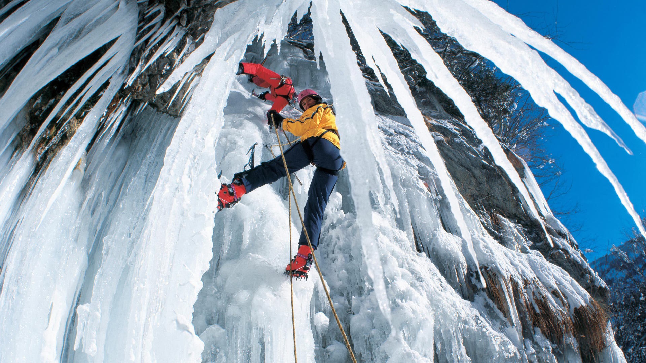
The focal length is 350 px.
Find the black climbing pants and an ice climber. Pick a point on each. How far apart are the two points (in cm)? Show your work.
Black climbing pants: pixel (318, 183), depth ≈ 313.5 cm
Ice climber: pixel (298, 159), depth ≈ 317.3 cm
Gap across the image ≈ 28.5 cm
Depth gap = 317.3 - 313.5 = 3.8 cm
Straight-line distance = √(gap across the image² + depth gap²) = √(28.5² + 3.8²) = 28.8 cm
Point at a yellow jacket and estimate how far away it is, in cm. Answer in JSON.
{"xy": [315, 124], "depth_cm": 316.8}
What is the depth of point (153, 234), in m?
1.689
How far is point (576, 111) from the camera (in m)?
1.318
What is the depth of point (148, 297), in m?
1.690
